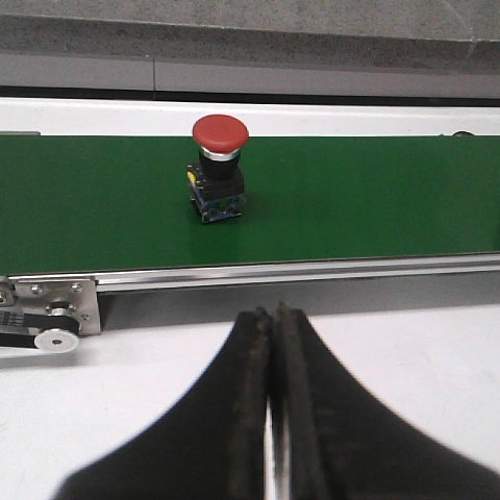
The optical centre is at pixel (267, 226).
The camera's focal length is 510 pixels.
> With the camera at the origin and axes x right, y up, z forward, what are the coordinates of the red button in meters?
(-0.031, 0.062, 0.343)
